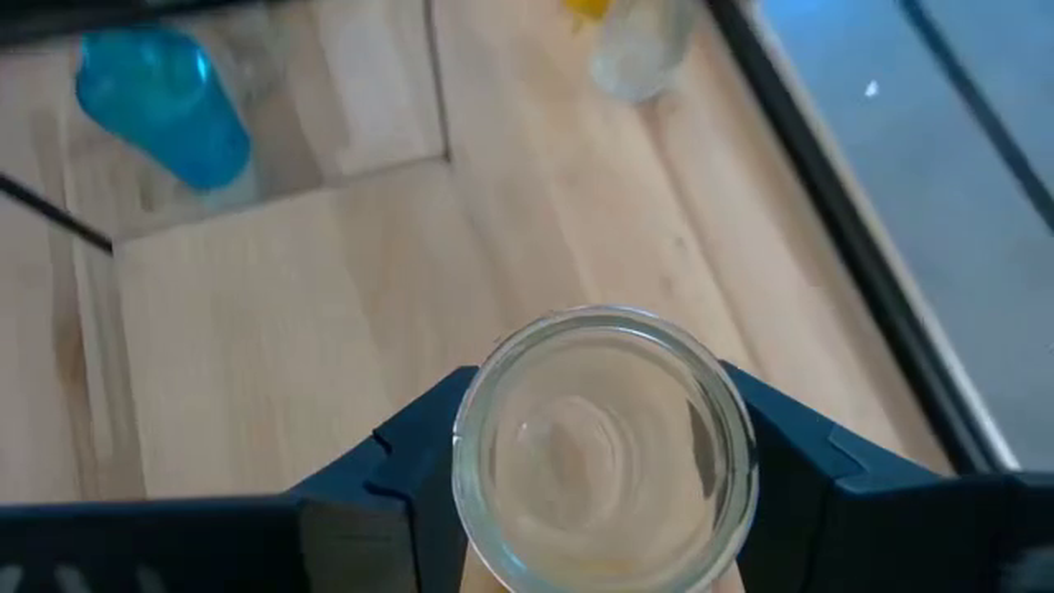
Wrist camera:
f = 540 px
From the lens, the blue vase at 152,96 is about 296 mm away.
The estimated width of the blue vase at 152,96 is 69 mm.
